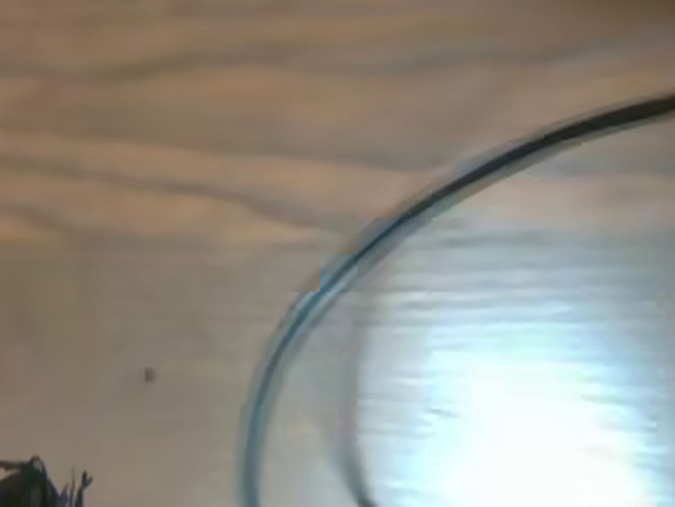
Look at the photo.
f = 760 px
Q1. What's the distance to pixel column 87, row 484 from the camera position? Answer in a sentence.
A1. In camera coordinates, pixel column 87, row 484 has a depth of 300 millimetres.

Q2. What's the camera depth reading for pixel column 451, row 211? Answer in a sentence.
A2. The distance between the lens and pixel column 451, row 211 is 207 millimetres.

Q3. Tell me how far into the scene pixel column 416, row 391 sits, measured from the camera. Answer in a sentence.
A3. The camera sees pixel column 416, row 391 at a depth of 227 millimetres.

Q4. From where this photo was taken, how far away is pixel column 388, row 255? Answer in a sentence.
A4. Pixel column 388, row 255 lies at roughly 219 millimetres from the camera.

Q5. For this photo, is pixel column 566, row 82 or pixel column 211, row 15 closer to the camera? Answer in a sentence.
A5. Between pixel column 211, row 15 and pixel column 566, row 82, the nearer to the camera turns out to be pixel column 566, row 82.

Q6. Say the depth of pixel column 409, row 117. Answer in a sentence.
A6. Relative to the camera, pixel column 409, row 117 sits at a depth of 205 millimetres.

